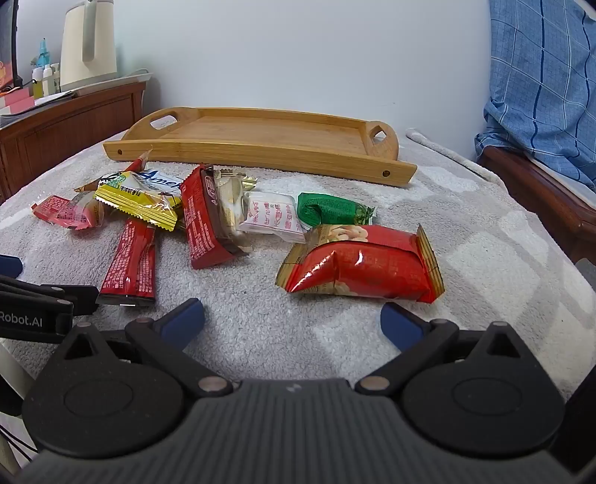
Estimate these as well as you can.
**If you slide a card upward over the picture from the bottom, which of the red nut packet located at [129, 283] or the green packet located at [317, 209] disappears later?**
the green packet

**If a pointer landed on the red nut packet located at [129, 283] when it was meant for the white packet located at [270, 212], which direction would correct it, right or left?**
right

**If the red nut packet located at [129, 283] were exchanged with the white packet located at [270, 212], would the red nut packet located at [129, 283] have to travel rightward in the camera's view?**
yes

